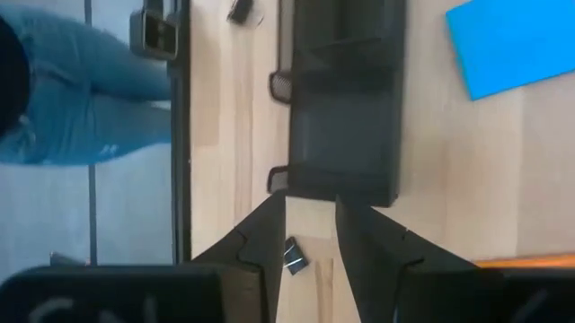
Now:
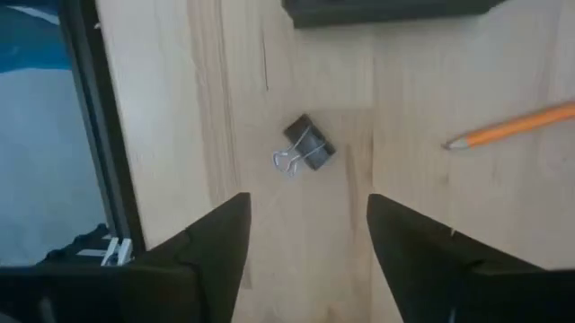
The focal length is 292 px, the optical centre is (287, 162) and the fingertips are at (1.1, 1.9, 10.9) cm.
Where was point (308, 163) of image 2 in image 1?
[289, 270]
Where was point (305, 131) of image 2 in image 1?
[291, 247]
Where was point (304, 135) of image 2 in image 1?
[289, 250]
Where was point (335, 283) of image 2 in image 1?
out of view
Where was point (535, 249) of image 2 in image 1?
out of view
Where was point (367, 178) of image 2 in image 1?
[329, 285]
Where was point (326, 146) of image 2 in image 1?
[303, 260]
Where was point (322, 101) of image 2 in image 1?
[303, 230]
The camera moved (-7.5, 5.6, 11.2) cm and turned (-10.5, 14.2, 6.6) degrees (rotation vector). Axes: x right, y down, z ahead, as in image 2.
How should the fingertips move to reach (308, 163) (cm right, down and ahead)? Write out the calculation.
Match in image 1: (289, 270)
Lens distortion: small
Without the rotation = (289, 270) rotated by (10.5, -14.2, -6.6) degrees = (226, 217)
Disparity in x = 226 - 308 = -82 px
Pixels from centre = 226 - 287 = -61 px
Depth = (focal length * move right - pixels from centre * move ahead) / disparity = (292 * (-7.5) - (-61) * 11.2) / (-82) = (-2190 - (-683.2)) / (-82) = -1506.8 / (-82) = 18.4 cm
Right of the camera = (x - centre x) * depth / focal length = (308 - 287) * 18.4 / 292 = 1.3 cm
Down from the camera = (y - centre y) * depth / focal length = (163 - 162) * 18.4 / 292 = 0.1 cm
From the fingertips = (right, down, depth) - fingertips = (1.3, 0.1, 18.4) - (1.1, 1.9, 10.9) = (0.2, -1.8, 7.5) cm
Would closing now pinch that exact spot? no
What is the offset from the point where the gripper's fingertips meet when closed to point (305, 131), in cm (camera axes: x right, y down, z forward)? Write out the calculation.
Match in image 1: (291, 247)
Lens distortion: small
Without the rotation = (291, 247) rotated by (10.5, -14.2, -6.6) degrees = (225, 196)
Disparity in x = 225 - 305 = -80 px
Pixels from centre = 225 - 287 = -62 px
Depth = (focal length * move right - pixels from centre * move ahead) / disparity = (292 * (-7.5) - (-62) * 11.2) / (-80) = (-2190 - (-694.4)) / (-80) = -1495.6 / (-80) = 18.7 cm
Right of the camera = (x - centre x) * depth / focal length = (305 - 287) * 18.7 / 292 = 1.2 cm
Down from the camera = (y - centre y) * depth / focal length = (131 - 162) * 18.7 / 292 = -2.0 cm
From the fingertips = (right, down, depth) - fingertips = (1.2, -2.0, 18.7) - (1.1, 1.9, 10.9) = (0.1, -3.9, 7.8) cm
Would closing now pinch that exact spot? no
